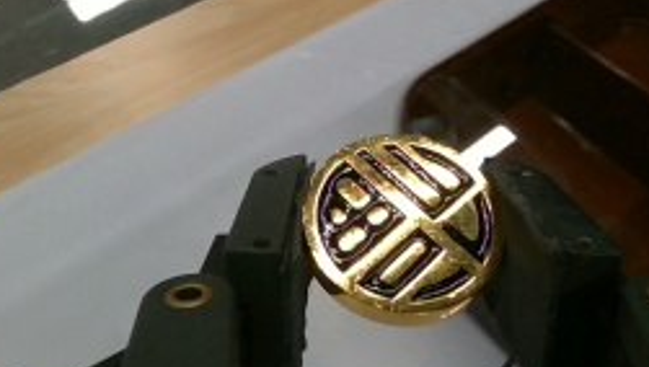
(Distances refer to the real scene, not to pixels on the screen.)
the point at [360, 19] to the point at [404, 63] straight line ... 4.7 centimetres.
measured distance the point at [50, 306] to the point at [125, 200] ... 6.0 centimetres.
the point at [135, 259] range from camera ... 26.7 centimetres.
camera-nearest of the point at [50, 306] and the point at [456, 280] ... The point at [456, 280].
camera-to-point at [125, 200] distance ... 28.5 centimetres.
the point at [404, 63] depth value ... 34.2 centimetres.
farther from lens, the point at [360, 19] or the point at [73, 303] ... The point at [360, 19].
the point at [135, 259] to the point at [73, 303] dist ... 3.2 centimetres.
